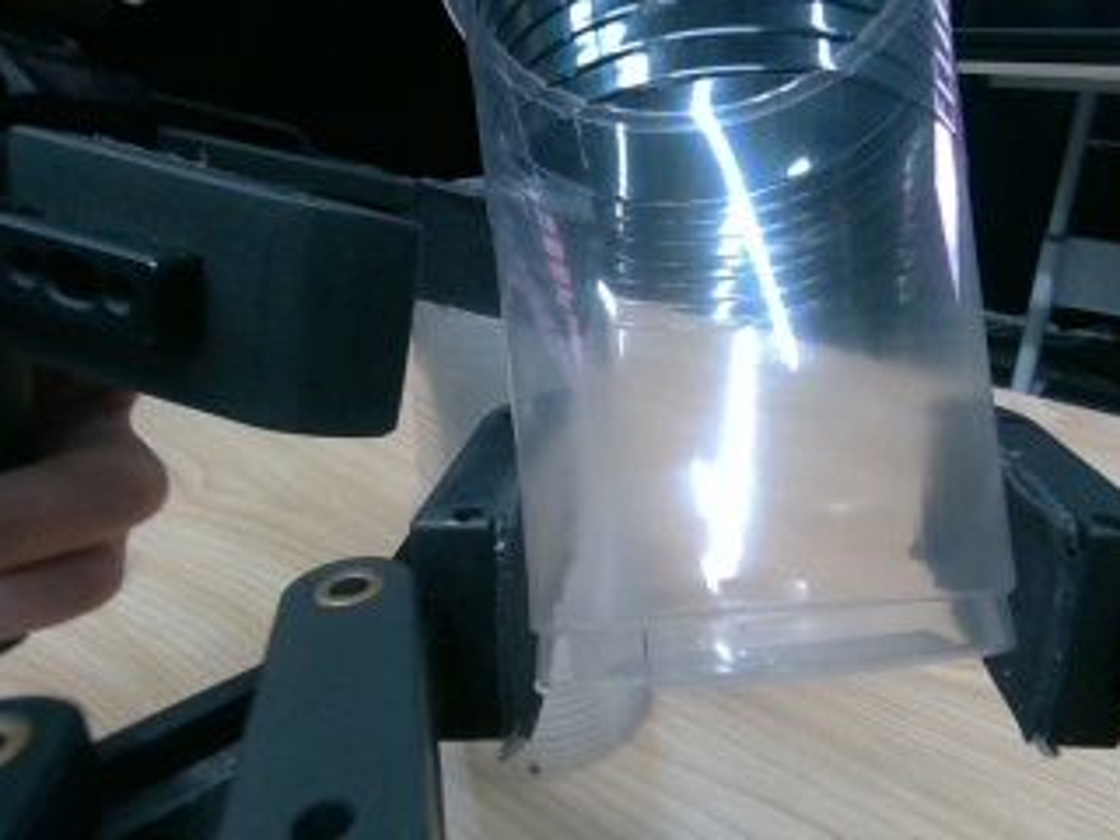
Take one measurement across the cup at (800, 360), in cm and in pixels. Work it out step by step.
Real span ~ 5.1 cm
Edges: (513, 384), (984, 345)
Span in the image = sqrt((984 - 513)**2 + (384 - 345)**2) = 473 px
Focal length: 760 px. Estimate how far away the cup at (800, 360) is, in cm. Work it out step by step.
Depth = focal length * real span / span in the image = 760 * 5.1 / 473 = 8.2 cm
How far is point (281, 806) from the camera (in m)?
0.048
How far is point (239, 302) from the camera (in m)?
0.070
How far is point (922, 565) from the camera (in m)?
0.078
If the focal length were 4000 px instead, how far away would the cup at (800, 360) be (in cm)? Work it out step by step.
Depth = focal length * real span / span in the image = 4000 * 5.1 / 473 = 43.1 cm
